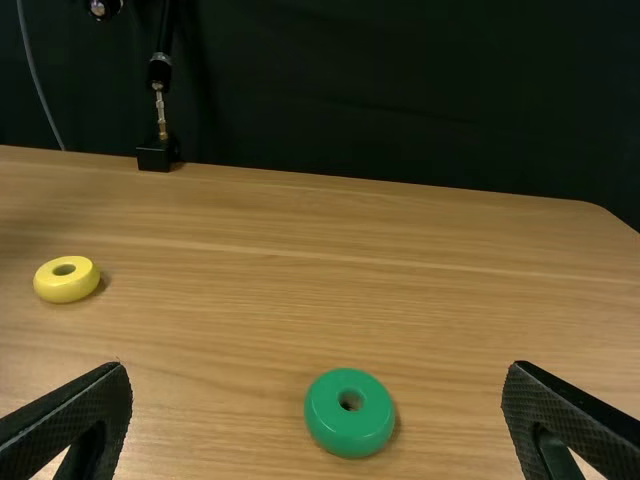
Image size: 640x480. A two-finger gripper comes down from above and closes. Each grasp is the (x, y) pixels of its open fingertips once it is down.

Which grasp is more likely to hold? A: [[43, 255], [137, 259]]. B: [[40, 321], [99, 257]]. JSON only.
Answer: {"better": "B", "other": "misses"}

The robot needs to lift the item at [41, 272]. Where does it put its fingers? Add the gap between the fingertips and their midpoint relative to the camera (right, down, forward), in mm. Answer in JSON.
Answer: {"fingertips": [[21, 298], [113, 273]], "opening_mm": 70, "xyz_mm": [-212, 38, 335]}

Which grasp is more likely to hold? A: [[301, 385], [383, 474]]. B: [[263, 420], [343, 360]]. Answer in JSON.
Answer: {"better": "A", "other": "slips"}

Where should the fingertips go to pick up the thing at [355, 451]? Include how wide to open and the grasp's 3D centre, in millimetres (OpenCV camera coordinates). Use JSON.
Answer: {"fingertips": [[289, 402], [408, 438]], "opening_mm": 79, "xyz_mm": [22, 115, 250]}

